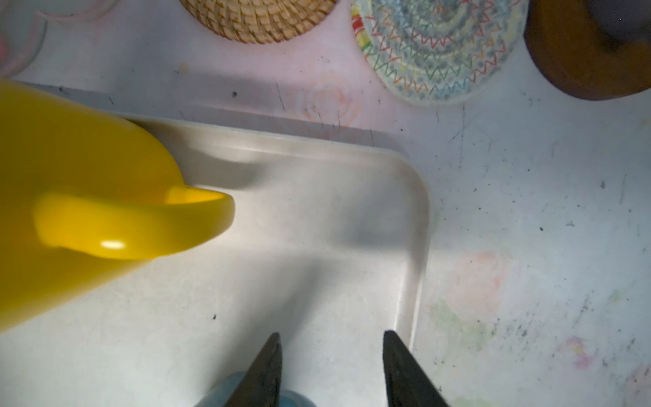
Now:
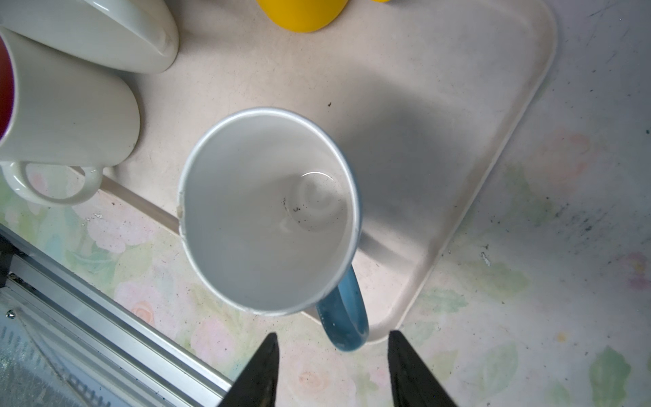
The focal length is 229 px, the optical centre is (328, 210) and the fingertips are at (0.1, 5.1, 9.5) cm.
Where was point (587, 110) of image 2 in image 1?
[482, 227]
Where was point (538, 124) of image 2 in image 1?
[444, 257]
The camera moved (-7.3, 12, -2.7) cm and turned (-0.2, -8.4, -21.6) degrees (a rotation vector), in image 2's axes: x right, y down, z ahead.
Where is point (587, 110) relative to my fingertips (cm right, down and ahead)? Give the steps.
In image 1: (482, 227)
Lens distortion: small
Corrected for the turn = (482, 227) rotated by (0.2, 8.4, 21.6) degrees = (516, 297)
Shift in y = 297 - 110 = 187 px
Pixels from centre = 297 - 210 = 87 px
Depth = (focal length * move down - pixels from centre * move ahead) / shift = (229 * 12 - 87 * (-2.7)) / 187 = (2748 - (-234.9)) / 187 = 2982.9 / 187 = 16.0 cm
Right of the camera ~ 18.1 cm
Down from the camera ~ -6.6 cm
Offset = (right, down, depth) - fingertips = (18.1, -6.6, 16.0) - (0.1, 5.1, 9.5) = (18.0, -11.7, 6.5) cm
Would the fingertips close on that exact spot? no
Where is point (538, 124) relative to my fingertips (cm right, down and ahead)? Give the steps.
In image 1: (444, 257)
Lens distortion: small
Corrected for the turn = (444, 257) rotated by (0.2, 8.4, 21.6) degrees = (460, 309)
Shift in y = 309 - 124 = 185 px
Pixels from centre = 309 - 210 = 99 px
Depth = (focal length * move down - pixels from centre * move ahead) / shift = (229 * 12 - 99 * (-2.7)) / 185 = (2748 - (-267.3)) / 185 = 3015.3 / 185 = 16.3 cm
Right of the camera ~ 15.0 cm
Down from the camera ~ -5.8 cm
Offset = (right, down, depth) - fingertips = (15.0, -5.8, 16.3) - (0.1, 5.1, 9.5) = (14.9, -10.9, 6.8) cm
Would the fingertips close on that exact spot? no
